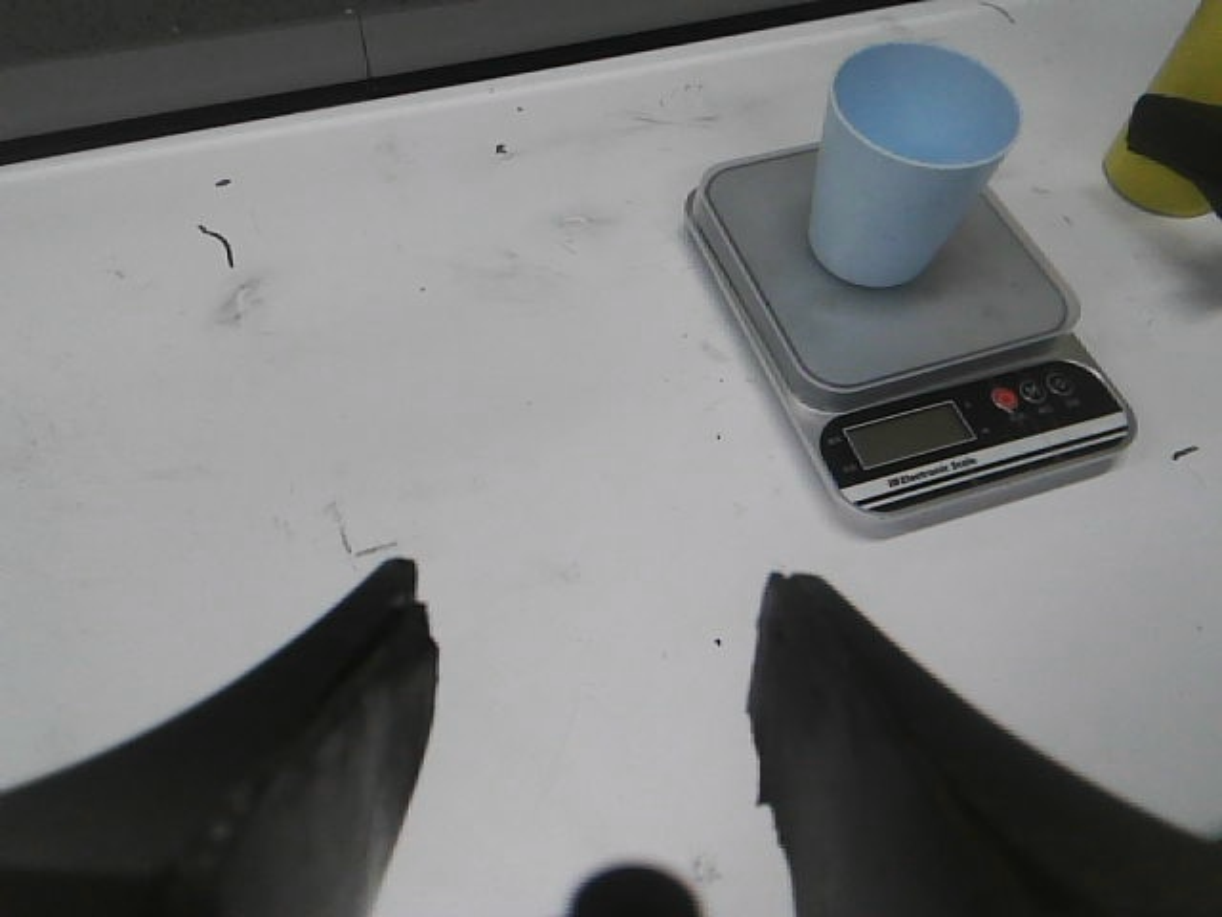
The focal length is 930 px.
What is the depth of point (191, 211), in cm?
48.4
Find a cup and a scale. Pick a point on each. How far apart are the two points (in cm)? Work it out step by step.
Cup: at (923, 123), depth ≈ 41.2 cm
Scale: at (944, 396), depth ≈ 41.5 cm
Offset across the image ≈ 12.0 cm
Depth offset = 41.5 − 41.2 = 0.3 cm
Total distance = √(offset across the image² + depth offset²) = √(12.0² + 0.3²) = 12.0 cm
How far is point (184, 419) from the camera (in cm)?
41.3
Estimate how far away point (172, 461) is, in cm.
40.1
